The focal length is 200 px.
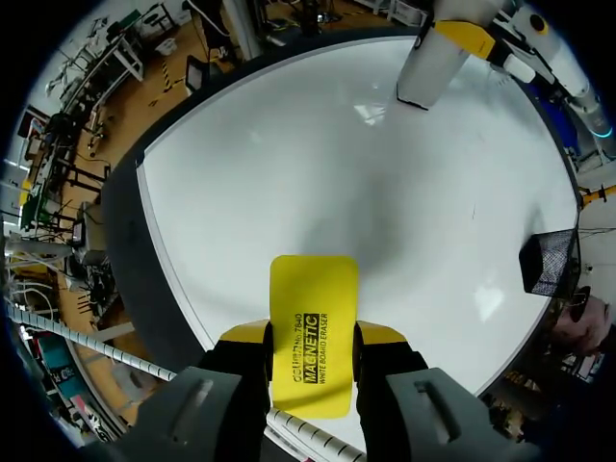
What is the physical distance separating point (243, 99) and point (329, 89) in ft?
0.359

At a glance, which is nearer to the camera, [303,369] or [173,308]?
[303,369]

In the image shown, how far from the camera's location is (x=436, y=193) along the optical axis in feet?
0.613

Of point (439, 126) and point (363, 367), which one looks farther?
point (439, 126)

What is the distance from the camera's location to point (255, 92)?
0.679 ft

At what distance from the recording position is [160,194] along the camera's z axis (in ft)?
0.655

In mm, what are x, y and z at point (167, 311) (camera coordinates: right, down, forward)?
(-176, 91, 187)

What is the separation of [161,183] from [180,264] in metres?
0.110

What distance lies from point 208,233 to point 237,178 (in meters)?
0.065

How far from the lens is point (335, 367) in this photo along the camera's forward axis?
87 mm

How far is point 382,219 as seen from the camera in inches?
7.34

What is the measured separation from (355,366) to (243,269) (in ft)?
0.463

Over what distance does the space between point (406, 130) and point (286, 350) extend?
0.792ft

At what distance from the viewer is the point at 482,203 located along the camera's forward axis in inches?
7.22

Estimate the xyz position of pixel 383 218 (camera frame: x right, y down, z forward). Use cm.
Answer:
(6.8, -1.6, 18.7)

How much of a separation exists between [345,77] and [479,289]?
314 mm

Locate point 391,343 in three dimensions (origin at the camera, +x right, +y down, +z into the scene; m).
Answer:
(0.034, 0.046, 0.074)

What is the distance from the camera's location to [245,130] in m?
0.201

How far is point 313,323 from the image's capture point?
0.310 feet

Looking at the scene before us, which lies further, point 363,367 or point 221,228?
point 221,228

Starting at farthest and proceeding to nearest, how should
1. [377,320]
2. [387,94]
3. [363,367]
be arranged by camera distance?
[387,94] > [377,320] > [363,367]

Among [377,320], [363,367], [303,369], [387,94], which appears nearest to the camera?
[363,367]

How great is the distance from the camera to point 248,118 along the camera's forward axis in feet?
0.666
